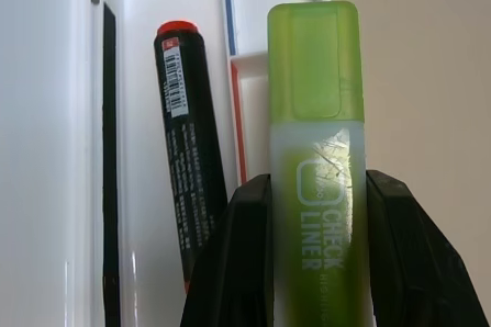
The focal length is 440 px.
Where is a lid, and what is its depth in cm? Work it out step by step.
Position in the image: (312, 36)
Edge pixels: (270, 63), (360, 60)
Span in the image = √((360 − 270)² + (63 − 60)²) = 90 px
Real span ≈ 2.3 cm
Distance = focal length × real span ÷ span in the image = 440 × 2.3 ÷ 90 = 11.2 cm
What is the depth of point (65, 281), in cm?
13.5
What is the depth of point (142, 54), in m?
0.166
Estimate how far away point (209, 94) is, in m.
0.152
